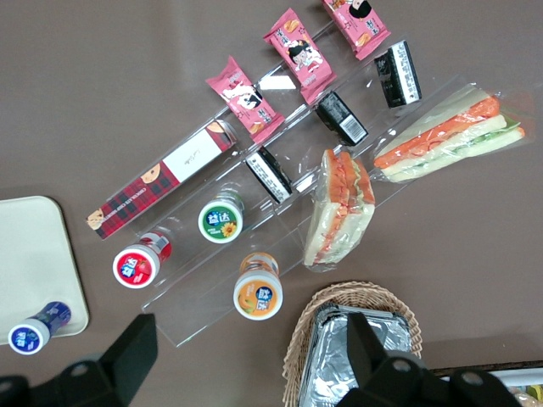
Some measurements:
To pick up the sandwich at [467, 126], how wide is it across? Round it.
0.06 m
